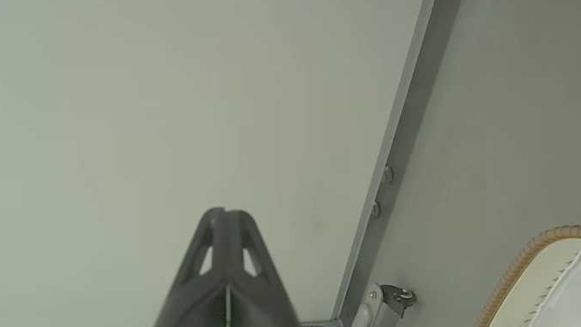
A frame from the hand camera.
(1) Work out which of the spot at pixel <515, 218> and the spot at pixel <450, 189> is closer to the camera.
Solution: the spot at pixel <515, 218>
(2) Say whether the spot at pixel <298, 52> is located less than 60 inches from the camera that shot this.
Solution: yes
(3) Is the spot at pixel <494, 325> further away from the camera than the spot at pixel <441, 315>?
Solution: no
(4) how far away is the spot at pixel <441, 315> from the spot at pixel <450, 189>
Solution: 8.9 inches
